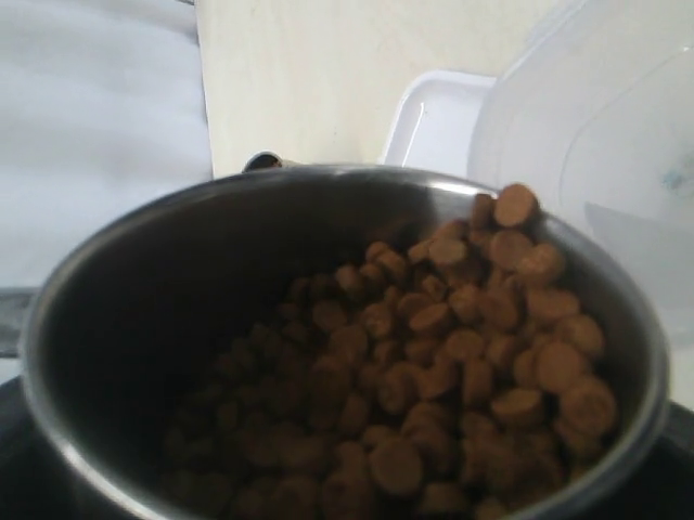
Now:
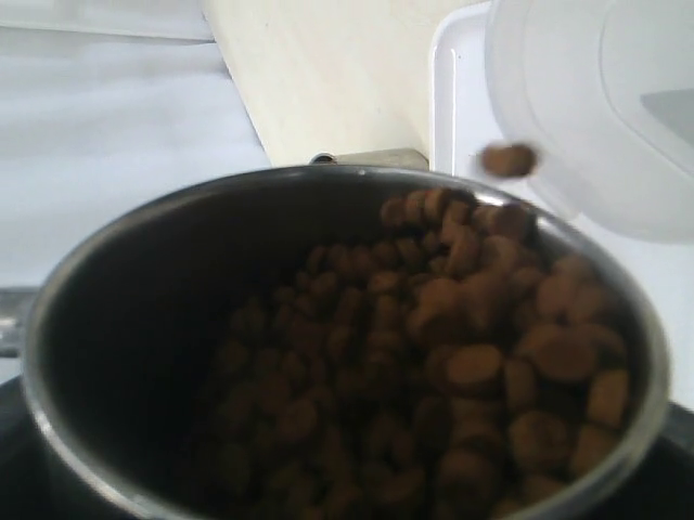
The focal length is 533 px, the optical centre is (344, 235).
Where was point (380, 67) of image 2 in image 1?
[350, 93]
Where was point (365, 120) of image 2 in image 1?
[320, 137]
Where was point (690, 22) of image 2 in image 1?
[643, 157]
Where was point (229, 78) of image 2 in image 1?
[196, 45]
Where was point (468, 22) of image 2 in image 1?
[445, 84]
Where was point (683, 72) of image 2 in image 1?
[623, 196]
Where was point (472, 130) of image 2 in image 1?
hidden
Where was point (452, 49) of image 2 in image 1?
[422, 103]
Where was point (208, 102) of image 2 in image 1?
[167, 61]
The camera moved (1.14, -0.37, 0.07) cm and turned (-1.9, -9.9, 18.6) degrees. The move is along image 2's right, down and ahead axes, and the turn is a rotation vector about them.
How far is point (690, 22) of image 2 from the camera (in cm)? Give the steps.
Same point in image 1: (643, 157)
Lens distortion: small
Corrected for the turn = (643, 157) rotated by (1.9, 9.9, -18.6) degrees = (729, 9)
Disparity in x = 729 - 690 = 39 px
Pixels from centre = 729 - 344 = 385 px
Depth = (focal length * move right - pixels from centre * move ahead) / disparity = (533 * 1.14 - 385 * 0.07) / 39 = (607.62 - 26.95) / 39 = 580.67 / 39 = 14.9 cm
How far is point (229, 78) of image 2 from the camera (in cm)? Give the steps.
Same point in image 1: (196, 45)
Lens distortion: small
Corrected for the turn = (196, 45) rotated by (1.9, 9.9, -18.6) degrees = (236, 75)
Disparity in x = 236 - 229 = 7 px, too small to triangulate
Depth by eye: about 74.4 cm
